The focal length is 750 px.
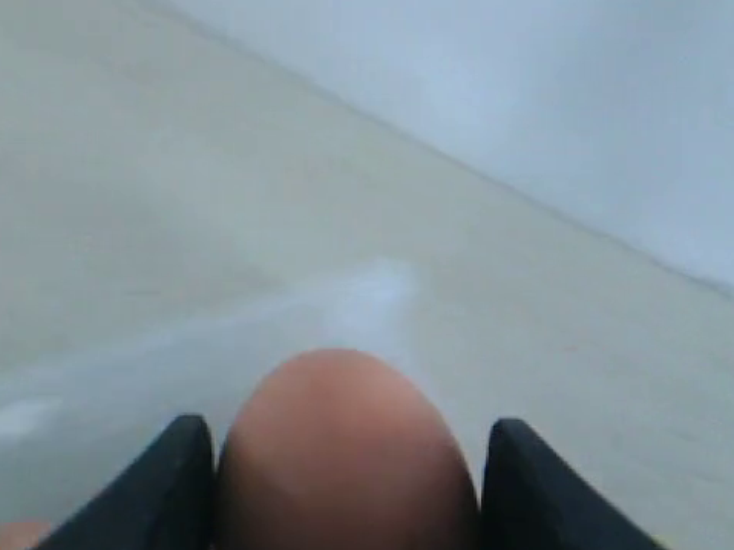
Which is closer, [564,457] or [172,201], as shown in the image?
[564,457]

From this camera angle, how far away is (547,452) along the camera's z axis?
0.104m

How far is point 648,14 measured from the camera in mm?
401

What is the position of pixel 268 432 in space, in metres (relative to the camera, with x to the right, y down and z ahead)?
(-0.014, 0.022, 0.106)

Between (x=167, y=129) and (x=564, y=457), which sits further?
(x=167, y=129)

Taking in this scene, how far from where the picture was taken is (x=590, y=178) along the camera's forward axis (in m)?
0.482

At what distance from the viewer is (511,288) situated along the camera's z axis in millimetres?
478

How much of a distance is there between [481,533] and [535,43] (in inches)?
14.86

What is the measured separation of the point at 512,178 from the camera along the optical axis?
1.671 ft

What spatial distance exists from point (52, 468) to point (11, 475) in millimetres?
18

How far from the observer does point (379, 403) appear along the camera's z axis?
0.350 feet

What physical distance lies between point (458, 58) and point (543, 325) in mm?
172

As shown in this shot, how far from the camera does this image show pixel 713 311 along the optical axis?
49.3 centimetres

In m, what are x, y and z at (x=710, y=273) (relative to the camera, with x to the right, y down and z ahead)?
(0.219, -0.001, 0.490)

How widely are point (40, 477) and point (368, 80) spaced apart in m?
0.317

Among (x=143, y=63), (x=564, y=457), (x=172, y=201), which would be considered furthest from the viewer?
(x=143, y=63)

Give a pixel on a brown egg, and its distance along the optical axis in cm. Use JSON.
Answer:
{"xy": [345, 523], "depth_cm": 9.8}

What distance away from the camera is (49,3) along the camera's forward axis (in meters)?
0.590
